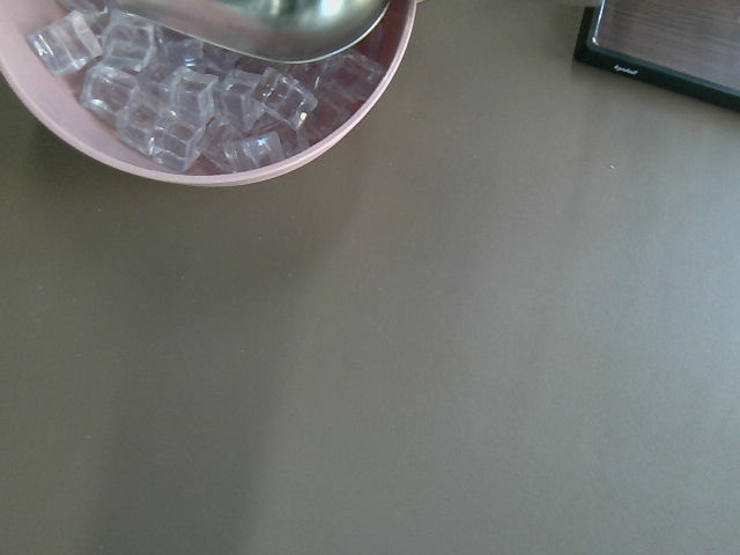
In camera coordinates, pixel <112, 417> has a depth of 32.3 cm.
The range from the camera to pixel <639, 117> is 36.7 cm.
Pixel <722, 239> sits 36.7 cm from the camera.
The distance from the camera to pixel <451, 103> is 35.5 cm.
The direct distance between pixel <722, 239> and pixel <542, 61> works out to 17.4 cm.
Measured point to point, pixel <648, 82> and pixel <639, 117> are 2.6 cm apart.
The distance of pixel <112, 417> from pixel <451, 103> is about 29.2 cm.
From the viewpoint of this photo, pixel <542, 61> is 36.3 cm away.
